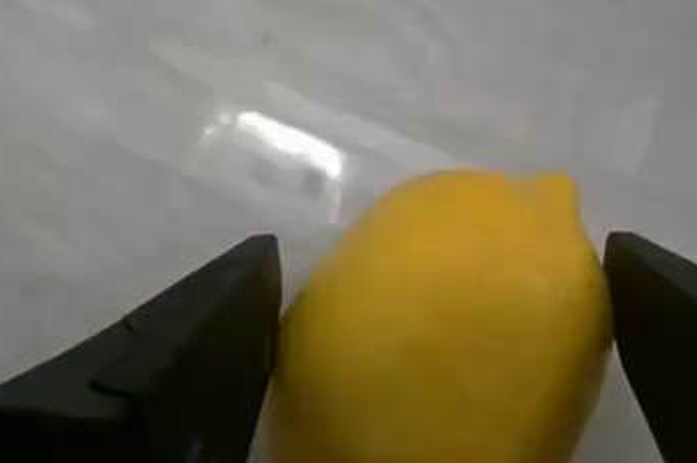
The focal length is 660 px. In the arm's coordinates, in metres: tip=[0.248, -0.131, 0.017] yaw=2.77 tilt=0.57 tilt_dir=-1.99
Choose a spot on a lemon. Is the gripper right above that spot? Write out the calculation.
Lemon: pixel (448, 333)
Spot straight below the gripper: (444, 268)
Offset right in the picture ≈ -0.001 m
Offset up in the picture ≈ -0.010 m
Picture right, in the arm's axes = (cos(yaw), sin(yaw)) = (cos(2.77), sin(2.77)) = (-0.932, 0.363)
Picture up, in the arm's axes = (-sin(yaw), cos(yaw)) = (-0.363, -0.932)
Move = offset right × picture right + offset up × picture up = -0.001 × (-0.932, 0.363) + (-0.010) × (-0.363, -0.932) = (0.005, 0.009) m
Goal = tip + move = (0.248, -0.131) + (0.005, 0.009) = (0.253, -0.122) m
Length of the move = √(0.005² + 0.009²) = 0.010 m
Lined up (within 0.02 m)? 0.010 < 0.02, so yes
